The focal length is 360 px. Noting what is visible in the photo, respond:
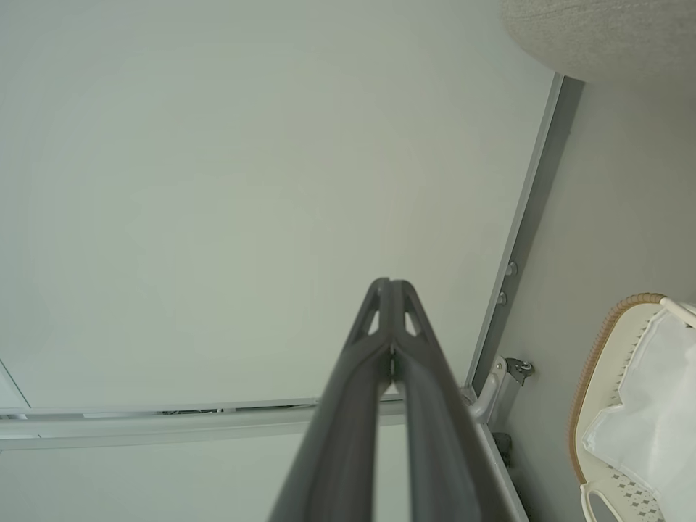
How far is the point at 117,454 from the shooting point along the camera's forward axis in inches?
32.48

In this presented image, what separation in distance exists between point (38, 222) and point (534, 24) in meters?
0.84

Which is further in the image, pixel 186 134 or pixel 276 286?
pixel 276 286

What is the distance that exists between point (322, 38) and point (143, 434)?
0.93 metres

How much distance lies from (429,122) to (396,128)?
6.1 cm

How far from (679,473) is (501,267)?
19.21 inches

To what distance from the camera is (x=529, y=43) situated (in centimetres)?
32.1

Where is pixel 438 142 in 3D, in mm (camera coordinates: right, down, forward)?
(172, -223, 657)

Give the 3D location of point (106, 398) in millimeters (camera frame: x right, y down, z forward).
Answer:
(-610, 348, 942)

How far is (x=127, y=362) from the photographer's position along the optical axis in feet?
2.90

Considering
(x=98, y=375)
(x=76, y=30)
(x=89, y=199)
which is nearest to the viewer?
(x=76, y=30)

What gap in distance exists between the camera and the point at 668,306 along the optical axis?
12.26 inches

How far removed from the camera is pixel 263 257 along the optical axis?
0.76 m

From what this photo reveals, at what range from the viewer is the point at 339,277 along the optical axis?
2.617 ft

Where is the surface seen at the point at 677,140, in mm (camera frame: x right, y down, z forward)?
(459, -169, 446)

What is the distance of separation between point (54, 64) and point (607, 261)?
95.4 cm

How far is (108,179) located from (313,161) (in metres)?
0.36

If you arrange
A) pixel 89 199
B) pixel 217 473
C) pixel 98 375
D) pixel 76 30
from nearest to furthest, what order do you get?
pixel 76 30
pixel 89 199
pixel 217 473
pixel 98 375

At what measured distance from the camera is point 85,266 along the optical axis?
745mm

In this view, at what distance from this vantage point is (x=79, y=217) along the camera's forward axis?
69.1cm

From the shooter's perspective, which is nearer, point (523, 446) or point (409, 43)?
point (409, 43)

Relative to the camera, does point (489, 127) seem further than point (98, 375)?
No

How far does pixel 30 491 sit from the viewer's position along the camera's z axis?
2.451ft
